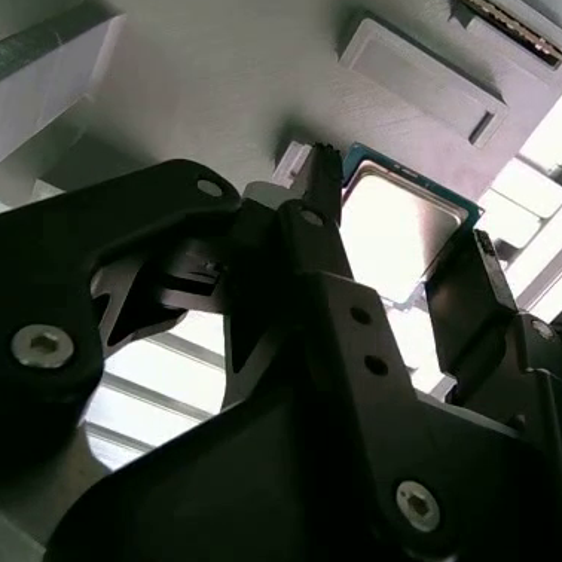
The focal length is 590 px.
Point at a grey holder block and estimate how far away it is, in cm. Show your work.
Position in the image: (376, 52)
Edge pixels: (352, 38), (497, 128)
Apparent size = √((497 − 352)² + (128 − 38)²) = 171 px
Real size ≈ 5.7 cm
Distance from the camera = focal length × real size / apparent size = 590 × 5.7 / 171 = 19.7 cm
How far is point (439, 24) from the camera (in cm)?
19.3
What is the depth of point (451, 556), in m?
0.062
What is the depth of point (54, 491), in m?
0.062
